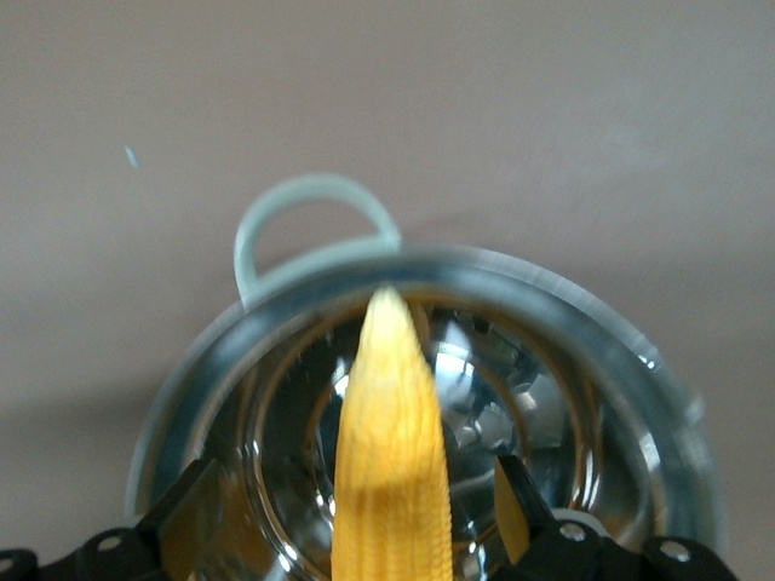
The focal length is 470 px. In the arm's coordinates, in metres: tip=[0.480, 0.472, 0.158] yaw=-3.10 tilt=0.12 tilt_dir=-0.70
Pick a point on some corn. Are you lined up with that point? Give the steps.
Corn: pixel (390, 449)
Spot straight below the gripper: (365, 447)
Offset right in the image ≈ 0.010 m
Offset up in the image ≈ 0.000 m
Image right, in the arm's axes = (cos(yaw), sin(yaw)) = (cos(-3.10), sin(-3.10)) = (-0.999, -0.042)
Image up, in the arm's axes = (-sin(yaw), cos(yaw)) = (0.042, -0.999)
Move = offset right × image right + offset up × image up = 0.010 × (-0.999, -0.042) + 0.000 × (0.042, -0.999) = (-0.010, 0.000) m
Target = tip + move = (0.480, 0.472) + (-0.010, 0.000) = (0.470, 0.472) m
Distance to move = √((-0.010)² + 0.000²) = 0.010 m
Lined up (within 0.02 m)? 0.010 < 0.02, so yes
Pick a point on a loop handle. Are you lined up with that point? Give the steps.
Loop handle: pixel (313, 210)
Spot straight below the gripper: (365, 447)
Offset right in the image ≈ -0.052 m
Offset up in the image ≈ 0.110 m
Image right, in the arm's axes = (cos(yaw), sin(yaw)) = (cos(-3.10), sin(-3.10)) = (-0.999, -0.042)
Image up, in the arm's axes = (-sin(yaw), cos(yaw)) = (0.042, -0.999)
Move = offset right × image right + offset up × image up = -0.052 × (-0.999, -0.042) + 0.110 × (0.042, -0.999) = (0.057, -0.108) m
Target = tip + move = (0.480, 0.472) + (0.057, -0.108) = (0.537, 0.364) m
Distance to move = √(0.057² + (-0.108)²) = 0.122 m
Lined up (within 0.02 m)? 0.122 ≥ 0.02, so no
